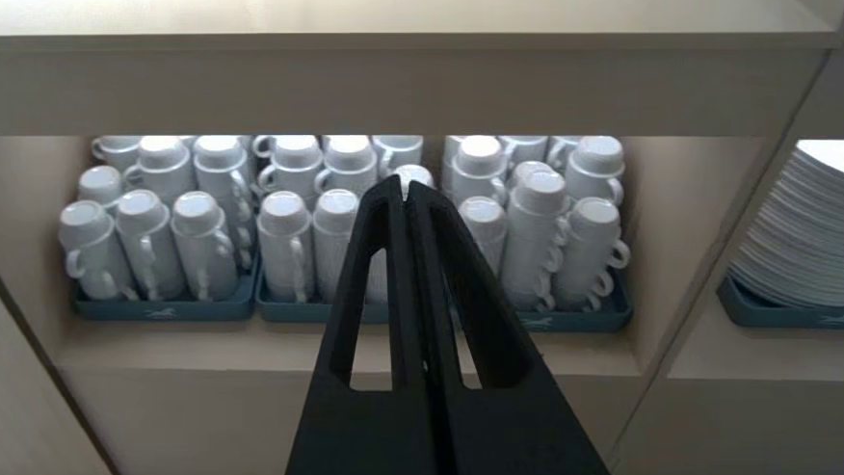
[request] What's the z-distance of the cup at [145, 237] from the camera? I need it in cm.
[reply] about 85.5 cm
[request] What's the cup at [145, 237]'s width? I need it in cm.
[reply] about 6.6 cm
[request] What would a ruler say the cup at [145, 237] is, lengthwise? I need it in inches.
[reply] about 6.5 in
